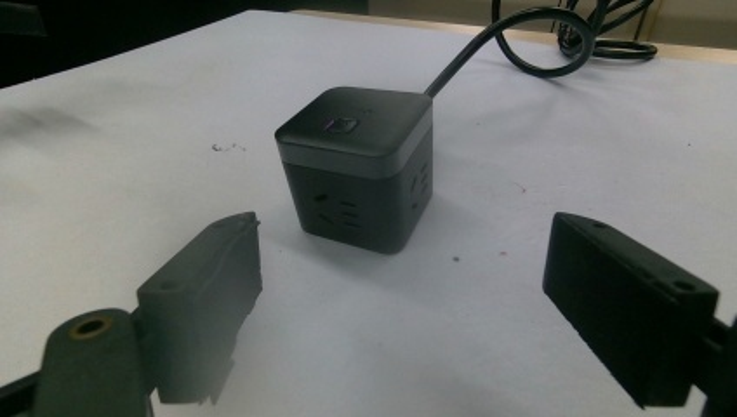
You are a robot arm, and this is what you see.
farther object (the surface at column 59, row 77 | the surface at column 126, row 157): the surface at column 59, row 77
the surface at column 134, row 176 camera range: 26.5 cm
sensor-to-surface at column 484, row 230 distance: 19.0 cm
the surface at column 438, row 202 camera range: 21.0 cm
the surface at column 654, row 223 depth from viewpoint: 18.1 cm
